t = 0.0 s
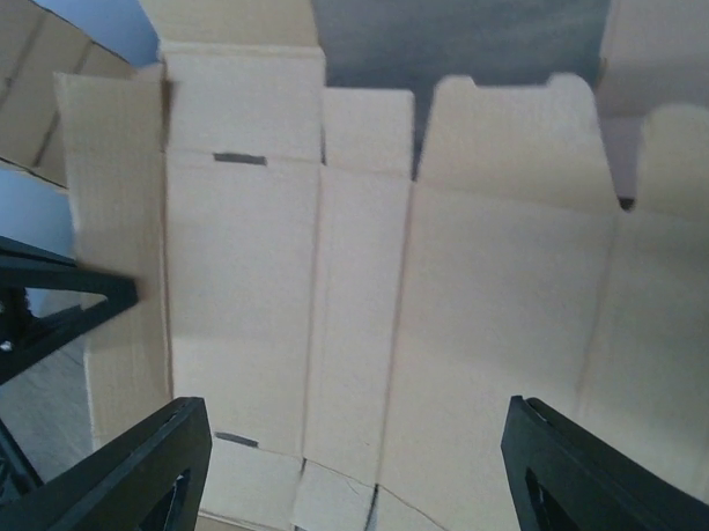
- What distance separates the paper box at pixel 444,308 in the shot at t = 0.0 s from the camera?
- Roughly 0.215 m.
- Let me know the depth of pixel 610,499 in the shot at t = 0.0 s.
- Roughly 0.062 m.
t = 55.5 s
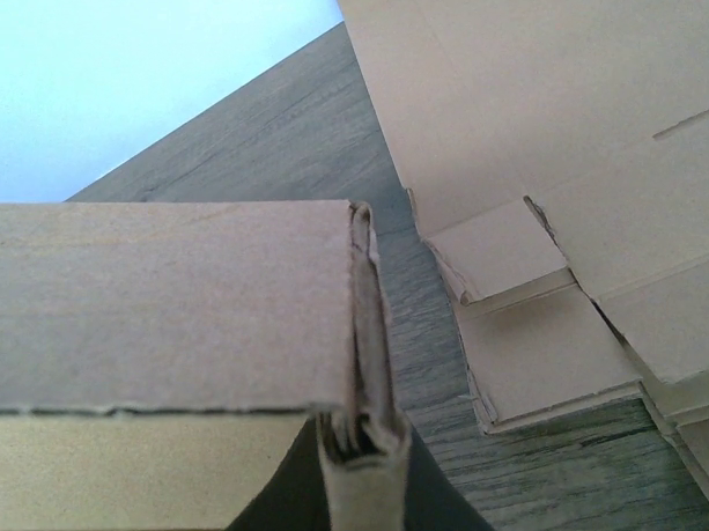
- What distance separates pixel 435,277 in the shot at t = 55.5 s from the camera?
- Roughly 0.246 m.
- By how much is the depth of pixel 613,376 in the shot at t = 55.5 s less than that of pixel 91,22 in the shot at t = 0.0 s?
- 0.513 m.
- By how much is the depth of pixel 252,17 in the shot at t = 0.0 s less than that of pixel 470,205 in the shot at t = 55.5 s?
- 0.036 m.
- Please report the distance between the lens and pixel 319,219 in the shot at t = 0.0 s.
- Roughly 0.229 m.
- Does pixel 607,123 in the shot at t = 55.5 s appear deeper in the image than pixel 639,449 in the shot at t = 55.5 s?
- Yes.
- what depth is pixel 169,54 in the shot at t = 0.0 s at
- Roughly 0.225 m.
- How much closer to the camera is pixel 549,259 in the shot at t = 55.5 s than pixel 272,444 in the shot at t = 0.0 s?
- 0.082 m.
